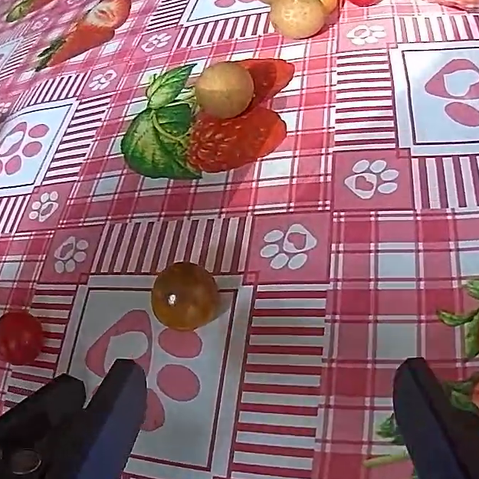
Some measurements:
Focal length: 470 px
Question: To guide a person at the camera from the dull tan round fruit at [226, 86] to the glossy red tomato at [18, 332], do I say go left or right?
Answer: Left

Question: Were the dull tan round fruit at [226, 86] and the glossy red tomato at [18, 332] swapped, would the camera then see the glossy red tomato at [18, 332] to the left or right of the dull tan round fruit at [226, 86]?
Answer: Right

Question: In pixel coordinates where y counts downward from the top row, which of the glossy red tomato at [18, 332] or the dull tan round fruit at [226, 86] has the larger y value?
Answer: The glossy red tomato

